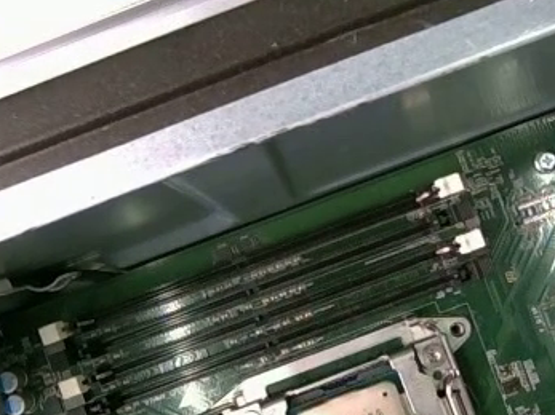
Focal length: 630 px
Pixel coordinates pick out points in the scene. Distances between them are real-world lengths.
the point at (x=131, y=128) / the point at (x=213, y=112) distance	0.012m.
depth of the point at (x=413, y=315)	0.227m.
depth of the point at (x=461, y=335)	0.225m.
